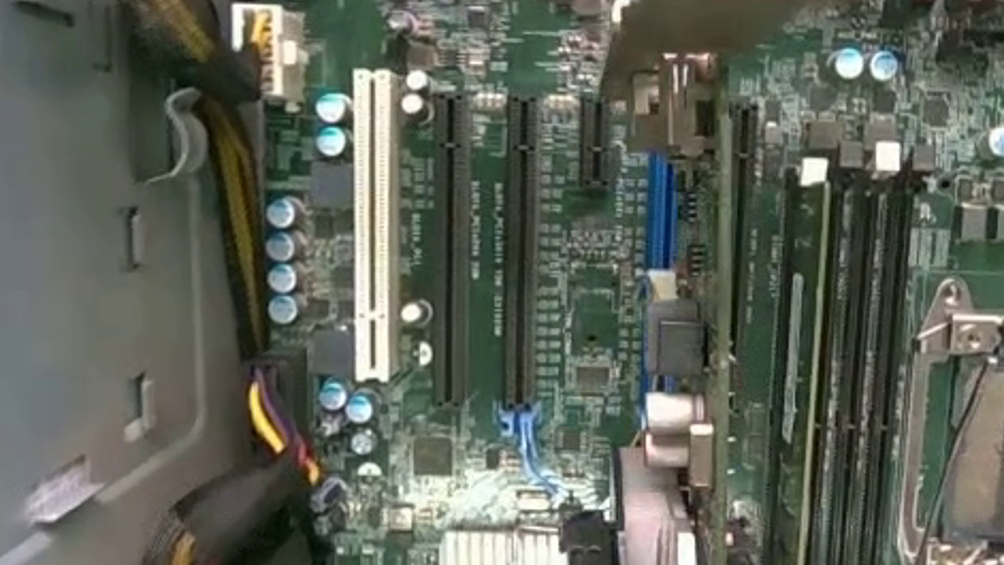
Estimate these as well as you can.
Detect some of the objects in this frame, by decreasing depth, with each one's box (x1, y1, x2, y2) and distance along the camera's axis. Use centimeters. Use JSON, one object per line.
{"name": "black PCIe slot", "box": [503, 98, 539, 407], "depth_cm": 24.5}
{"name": "blue capacitor", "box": [345, 390, 377, 424], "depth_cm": 24.3}
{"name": "blue capacitor", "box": [318, 377, 350, 411], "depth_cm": 24.1}
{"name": "blue capacitor", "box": [266, 294, 305, 326], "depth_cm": 23.7}
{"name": "blue capacitor", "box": [266, 264, 301, 294], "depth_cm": 23.6}
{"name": "blue capacitor", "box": [868, 49, 900, 83], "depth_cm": 23.5}
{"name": "black PCIe slot", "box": [729, 104, 759, 348], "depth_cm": 23.5}
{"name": "blue capacitor", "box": [829, 47, 865, 81], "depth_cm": 23.4}
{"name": "blue capacitor", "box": [264, 196, 305, 230], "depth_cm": 23.4}
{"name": "black RAM slot", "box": [578, 98, 610, 190], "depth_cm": 23.2}
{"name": "black PCIe slot", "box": [433, 94, 471, 405], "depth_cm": 23.2}
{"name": "blue capacitor", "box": [315, 126, 350, 160], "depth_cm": 23.1}
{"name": "blue capacitor", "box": [315, 92, 352, 124], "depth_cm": 23.0}
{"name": "white PCI slot", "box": [354, 70, 401, 382], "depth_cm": 22.5}

